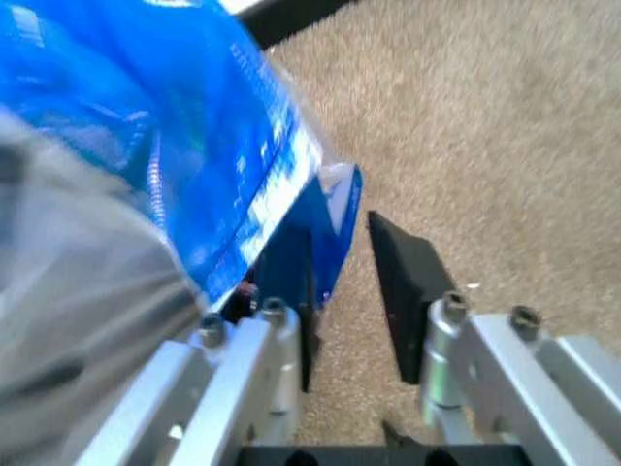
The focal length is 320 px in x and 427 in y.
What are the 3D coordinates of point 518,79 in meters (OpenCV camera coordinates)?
(0.201, -0.113, 0.293)

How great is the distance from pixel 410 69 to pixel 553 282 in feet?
0.66

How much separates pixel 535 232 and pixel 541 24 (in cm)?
16.6

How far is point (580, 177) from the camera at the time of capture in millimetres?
254

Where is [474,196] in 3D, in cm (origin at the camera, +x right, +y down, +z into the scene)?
(14.9, -2.7, 27.6)

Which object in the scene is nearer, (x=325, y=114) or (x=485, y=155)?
(x=485, y=155)

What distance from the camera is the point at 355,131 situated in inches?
13.16

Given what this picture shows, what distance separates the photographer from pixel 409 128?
1.032ft

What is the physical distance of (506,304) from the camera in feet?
0.81

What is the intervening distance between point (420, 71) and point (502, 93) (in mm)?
79

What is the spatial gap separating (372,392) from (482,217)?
14.7 centimetres

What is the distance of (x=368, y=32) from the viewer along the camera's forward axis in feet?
1.20

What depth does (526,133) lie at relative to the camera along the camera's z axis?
0.910ft

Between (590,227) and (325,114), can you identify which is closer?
(590,227)

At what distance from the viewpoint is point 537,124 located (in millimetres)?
277

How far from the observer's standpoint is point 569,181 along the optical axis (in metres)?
0.26

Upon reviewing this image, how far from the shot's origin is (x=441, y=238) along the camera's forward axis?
275 millimetres

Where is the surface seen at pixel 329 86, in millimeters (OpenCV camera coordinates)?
(26, -131, 363)

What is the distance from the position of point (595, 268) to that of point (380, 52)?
0.816 feet

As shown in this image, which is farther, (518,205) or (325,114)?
(325,114)

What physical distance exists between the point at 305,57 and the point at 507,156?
0.24 m
